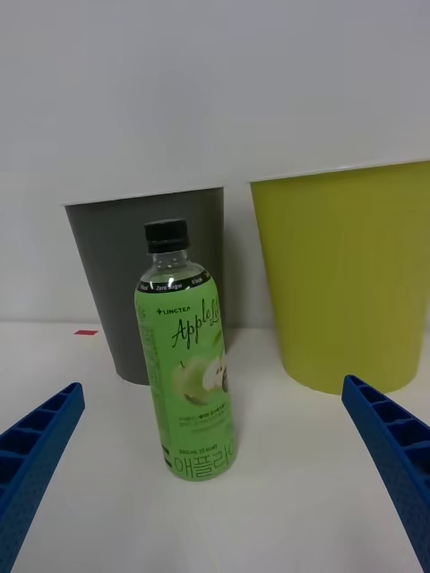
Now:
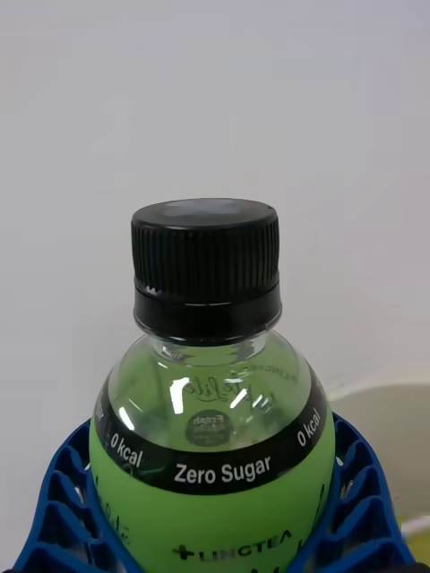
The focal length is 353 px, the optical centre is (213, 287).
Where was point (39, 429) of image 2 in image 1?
[77, 140]
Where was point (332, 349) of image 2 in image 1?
[345, 119]
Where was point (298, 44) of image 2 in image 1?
out of view
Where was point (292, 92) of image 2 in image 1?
out of view
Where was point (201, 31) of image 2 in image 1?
out of view
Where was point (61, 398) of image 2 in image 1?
[103, 114]
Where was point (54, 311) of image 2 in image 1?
[117, 22]
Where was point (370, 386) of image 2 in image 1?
[362, 159]
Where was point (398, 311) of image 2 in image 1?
[412, 96]
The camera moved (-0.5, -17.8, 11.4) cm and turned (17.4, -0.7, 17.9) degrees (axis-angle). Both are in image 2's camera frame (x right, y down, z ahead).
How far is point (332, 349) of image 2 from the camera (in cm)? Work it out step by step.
Match in image 1: (345, 119)
Lens distortion: small
Without the rotation = (345, 119) rotated by (-17.4, 0.7, -17.9) degrees = (299, 206)
Parallax in y = 206 - 349 = -143 px
Pixels from centre = 206 - 287 = -81 px
Depth = (focal length * move down - pixels from centre * move ahead) / parallax = (353 * (-17.8) - (-81) * 11.4) / (-143) = (-6283.4 - (-923.4)) / (-143) = -5360 / (-143) = 37.5 cm
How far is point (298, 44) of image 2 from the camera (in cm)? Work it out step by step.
Match in image 1: out of view, so can't triangulate
Depth ≈ 35.8 cm
